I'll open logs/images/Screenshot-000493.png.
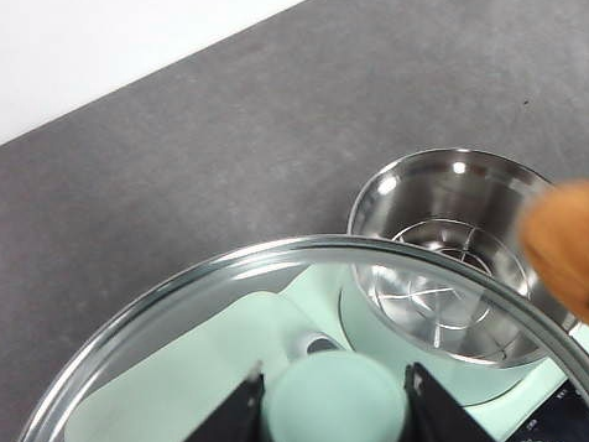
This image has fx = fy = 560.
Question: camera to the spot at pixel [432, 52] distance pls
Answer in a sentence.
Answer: In camera coordinates, the spot at pixel [432, 52] has a depth of 66.3cm.

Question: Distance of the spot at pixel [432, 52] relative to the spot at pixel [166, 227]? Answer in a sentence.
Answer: The distance of the spot at pixel [166, 227] from the spot at pixel [432, 52] is about 37.3cm.

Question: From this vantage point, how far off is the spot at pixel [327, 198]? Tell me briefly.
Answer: The depth of the spot at pixel [327, 198] is 54.1cm.

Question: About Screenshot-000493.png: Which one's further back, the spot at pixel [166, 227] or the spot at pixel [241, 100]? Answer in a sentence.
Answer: Of the spot at pixel [166, 227] and the spot at pixel [241, 100], the more distant from the viewpoint is the spot at pixel [241, 100].

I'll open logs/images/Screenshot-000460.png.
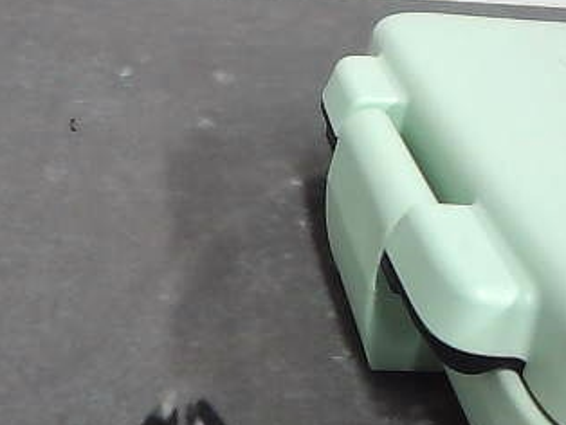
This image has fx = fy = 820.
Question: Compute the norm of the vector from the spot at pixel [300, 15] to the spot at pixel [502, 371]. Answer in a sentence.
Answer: As the crow flies, the spot at pixel [300, 15] to the spot at pixel [502, 371] is 46.0cm.

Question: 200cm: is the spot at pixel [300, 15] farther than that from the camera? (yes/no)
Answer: No

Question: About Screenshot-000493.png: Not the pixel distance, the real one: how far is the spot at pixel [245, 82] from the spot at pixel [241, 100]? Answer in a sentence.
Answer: The real-world distance between the spot at pixel [245, 82] and the spot at pixel [241, 100] is approximately 2.9cm.

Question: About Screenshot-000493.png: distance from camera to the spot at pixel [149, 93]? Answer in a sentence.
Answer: The estimated depth of the spot at pixel [149, 93] from the camera is 62.0cm.

